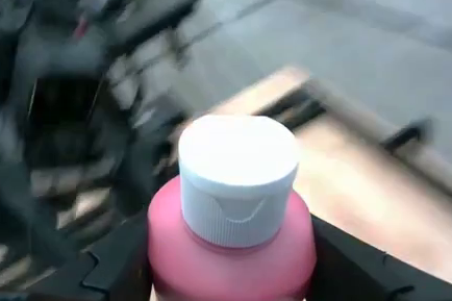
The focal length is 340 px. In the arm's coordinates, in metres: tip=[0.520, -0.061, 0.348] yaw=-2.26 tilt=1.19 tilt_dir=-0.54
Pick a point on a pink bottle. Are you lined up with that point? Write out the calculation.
Pink bottle: at (232, 250)
Going straight down, the gripper lands at: (225, 224)
Error right in the picture ~ 0.005 m
Error up in the picture ~ -0.020 m
Picture right, in the arm's axes = (cos(yaw), sin(yaw)) = (cos(-2.26), sin(-2.26)) = (-0.636, -0.772)
Picture up, in the arm's axes = (-sin(yaw), cos(yaw)) = (0.772, -0.636)
Move = error right * picture right + error up * picture up = 0.005 * (-0.636, -0.772) + (-0.020) * (0.772, -0.636) = (-0.019, 0.009) m
Target = tip + move = (0.520, -0.061) + (-0.019, 0.009) = (0.501, -0.052) m
Distance to move = sqrt((-0.019)**2 + 0.009**2) = 0.021 m
Lined up (within 0.02 m)? 0.021 >= 0.02, so no
